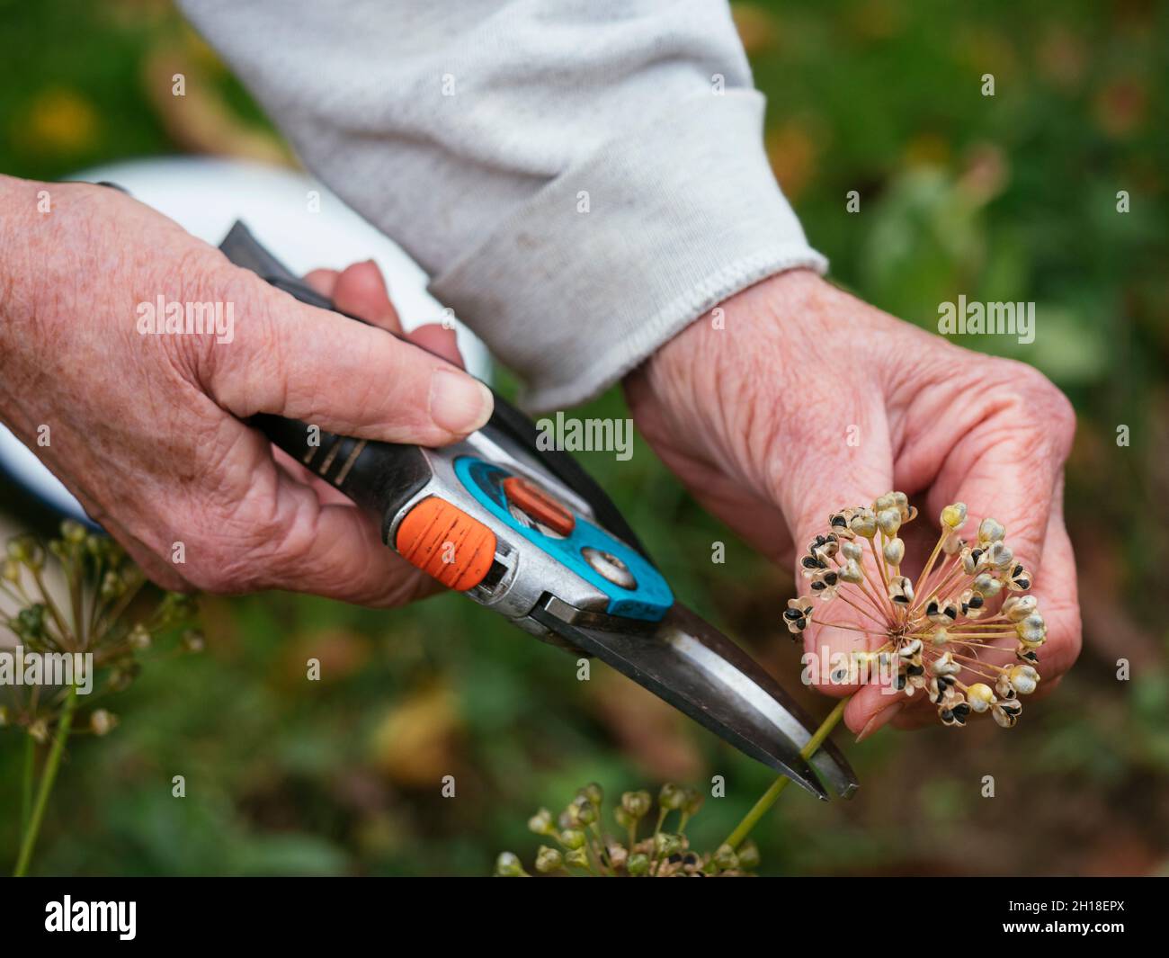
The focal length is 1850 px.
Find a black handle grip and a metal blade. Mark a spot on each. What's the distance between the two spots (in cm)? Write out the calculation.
Black handle grip: at (388, 460), depth: about 45.4 cm
Metal blade: at (713, 689), depth: about 44.4 cm
Gap in the image plane: about 9.6 cm
Depth gap = 45.4 - 44.4 = 1.0 cm
Distance = sqrt(gap in the image plane^2 + depth gap^2) = sqrt(9.6^2 + 1.0^2) = 9.7 cm
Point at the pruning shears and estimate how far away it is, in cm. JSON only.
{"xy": [552, 559], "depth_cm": 43.2}
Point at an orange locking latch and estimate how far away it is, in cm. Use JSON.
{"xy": [447, 543], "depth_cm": 43.0}
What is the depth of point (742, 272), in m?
0.480
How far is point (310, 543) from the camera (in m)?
0.472
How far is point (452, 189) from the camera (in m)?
0.516
